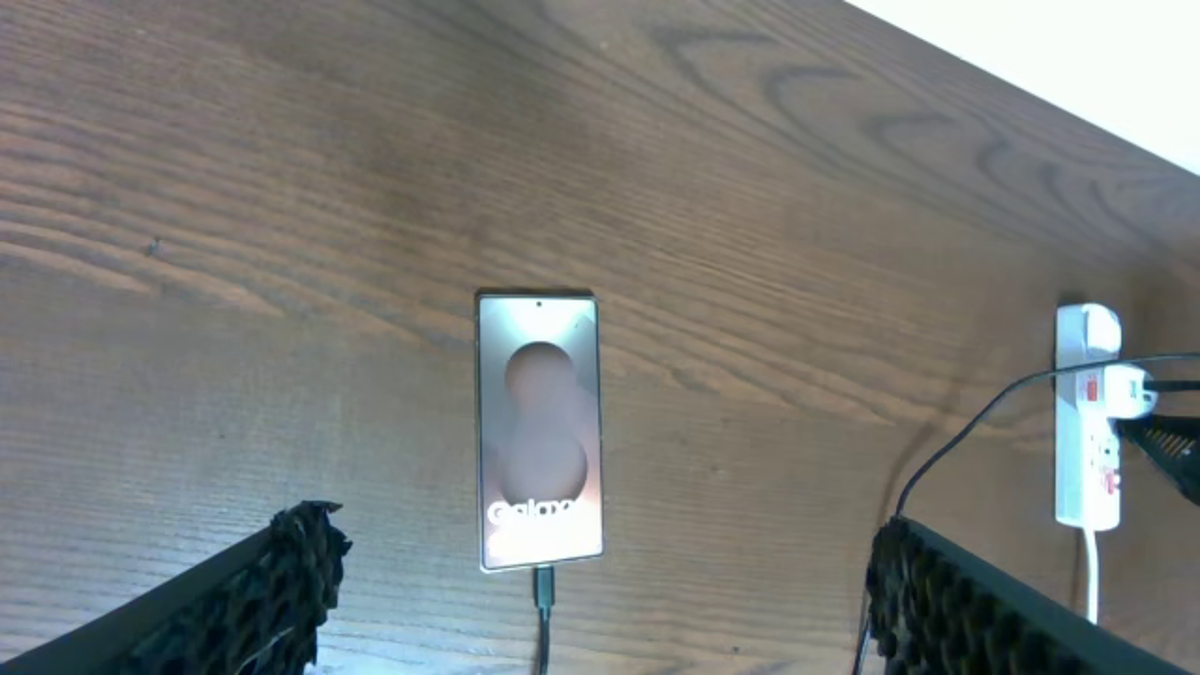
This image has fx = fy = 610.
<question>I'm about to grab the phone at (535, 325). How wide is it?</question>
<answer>Roughly 7.7 cm.</answer>
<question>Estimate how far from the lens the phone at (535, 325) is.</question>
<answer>Approximately 37.6 cm.</answer>
